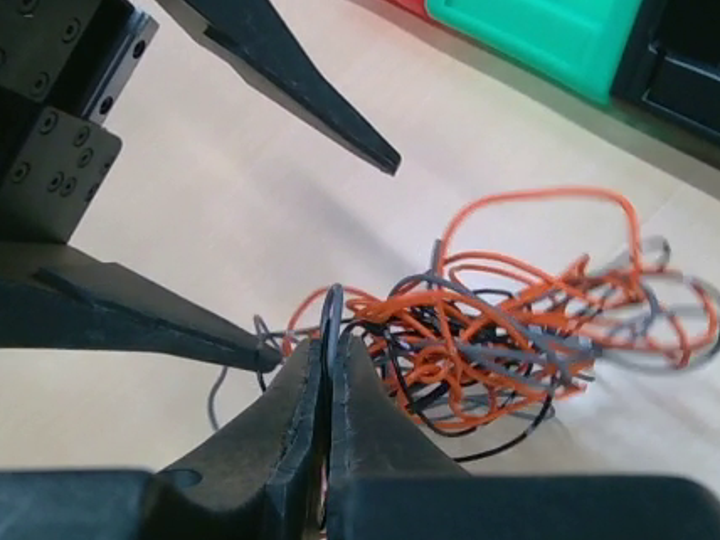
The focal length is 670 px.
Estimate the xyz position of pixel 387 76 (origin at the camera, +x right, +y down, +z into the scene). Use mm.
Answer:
(16, -110, 376)

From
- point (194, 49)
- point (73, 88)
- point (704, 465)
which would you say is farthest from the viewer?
point (194, 49)

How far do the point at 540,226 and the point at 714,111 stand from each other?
80 millimetres

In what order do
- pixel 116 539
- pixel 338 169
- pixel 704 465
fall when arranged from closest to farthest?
pixel 116 539 < pixel 704 465 < pixel 338 169

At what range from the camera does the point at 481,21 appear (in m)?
0.32

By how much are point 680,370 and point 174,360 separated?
0.24 metres

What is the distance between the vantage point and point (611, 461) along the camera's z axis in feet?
0.76

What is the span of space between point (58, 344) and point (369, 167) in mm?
214

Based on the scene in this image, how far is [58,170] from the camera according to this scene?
188mm

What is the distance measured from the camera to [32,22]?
14.5cm

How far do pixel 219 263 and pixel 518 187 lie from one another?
16.6cm

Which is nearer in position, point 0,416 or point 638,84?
point 638,84

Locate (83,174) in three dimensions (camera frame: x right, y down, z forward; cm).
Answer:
(-8.4, -2.9, 20.0)

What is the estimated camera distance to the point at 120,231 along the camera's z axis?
0.42 meters

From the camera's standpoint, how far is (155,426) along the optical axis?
0.33 meters

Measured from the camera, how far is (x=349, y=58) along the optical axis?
39.9cm

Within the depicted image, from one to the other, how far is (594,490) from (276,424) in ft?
0.22

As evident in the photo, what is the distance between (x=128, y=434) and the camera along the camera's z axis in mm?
335

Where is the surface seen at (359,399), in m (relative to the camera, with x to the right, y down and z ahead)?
(0.000, 0.020, 0.104)

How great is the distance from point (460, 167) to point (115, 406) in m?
0.22

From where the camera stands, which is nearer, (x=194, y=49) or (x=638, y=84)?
(x=638, y=84)

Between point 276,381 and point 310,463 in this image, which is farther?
point 276,381

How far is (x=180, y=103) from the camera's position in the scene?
457 millimetres
